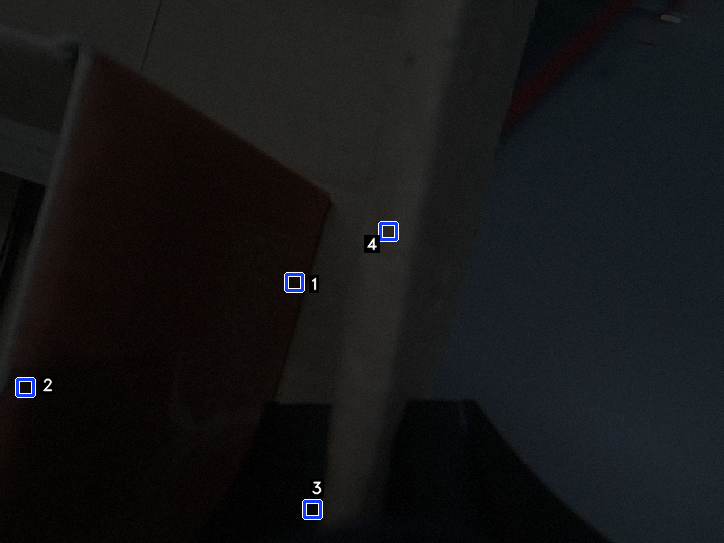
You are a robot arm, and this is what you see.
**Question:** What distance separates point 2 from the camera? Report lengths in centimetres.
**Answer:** 12.4 cm

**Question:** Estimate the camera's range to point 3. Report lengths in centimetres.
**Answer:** 9.0 cm

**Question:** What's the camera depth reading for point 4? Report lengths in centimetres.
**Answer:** 10.6 cm

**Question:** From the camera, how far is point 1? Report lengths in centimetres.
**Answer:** 25.0 cm

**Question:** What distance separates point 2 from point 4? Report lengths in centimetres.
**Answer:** 7.3 cm

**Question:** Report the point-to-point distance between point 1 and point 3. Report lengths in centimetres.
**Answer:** 16.3 cm

